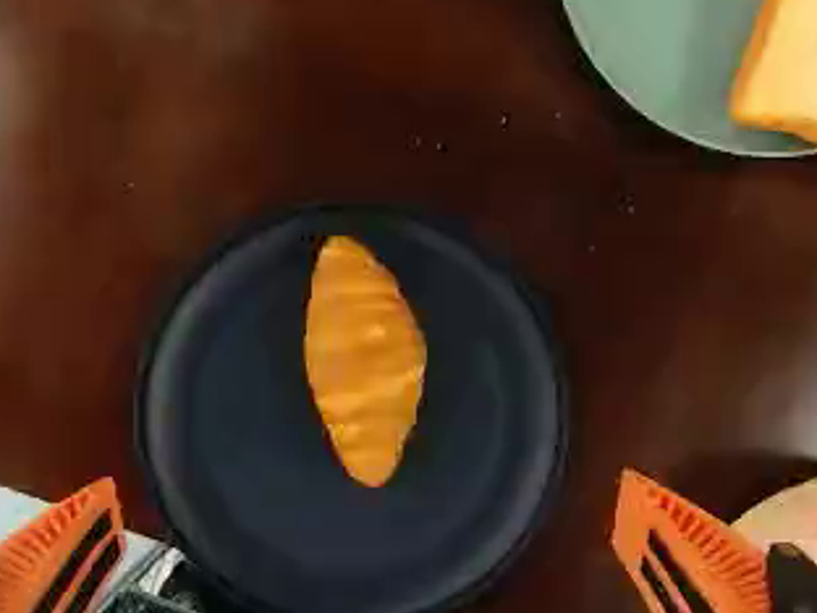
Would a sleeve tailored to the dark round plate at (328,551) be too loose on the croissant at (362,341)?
Yes.
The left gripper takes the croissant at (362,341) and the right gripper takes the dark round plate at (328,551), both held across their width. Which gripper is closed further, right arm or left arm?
Left arm.
